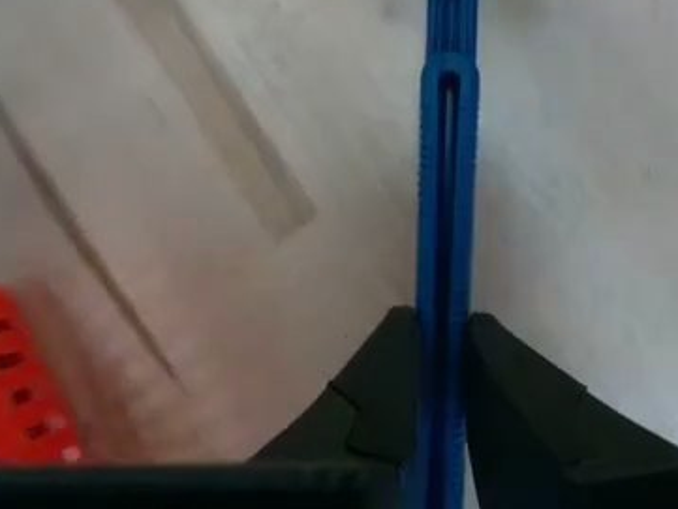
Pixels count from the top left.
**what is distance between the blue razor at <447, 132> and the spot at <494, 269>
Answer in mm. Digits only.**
34

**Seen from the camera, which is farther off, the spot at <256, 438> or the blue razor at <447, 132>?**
spot at <256, 438>

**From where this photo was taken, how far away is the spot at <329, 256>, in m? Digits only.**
0.124

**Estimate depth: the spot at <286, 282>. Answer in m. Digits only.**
0.126

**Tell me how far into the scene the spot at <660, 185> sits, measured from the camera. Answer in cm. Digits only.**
11.5

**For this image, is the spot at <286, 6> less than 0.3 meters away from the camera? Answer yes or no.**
yes

